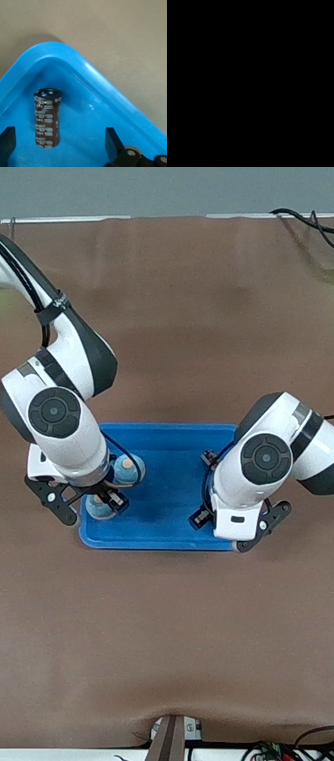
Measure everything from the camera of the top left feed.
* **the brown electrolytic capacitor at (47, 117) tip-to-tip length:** 66mm.
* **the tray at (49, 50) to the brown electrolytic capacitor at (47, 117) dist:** 69mm.
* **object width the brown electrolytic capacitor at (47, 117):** 23mm.
